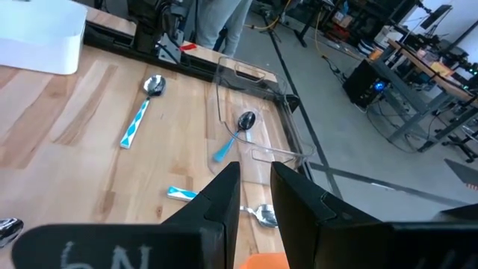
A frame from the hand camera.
Ignoring sideways offset, the blue-handled spoon at (234, 135) is ahead of the fingertips along the gripper's pointing direction by 384 millimeters.
To line the gripper up with the blue-handled spoon at (234, 135), it needs to move 17 millimeters left.
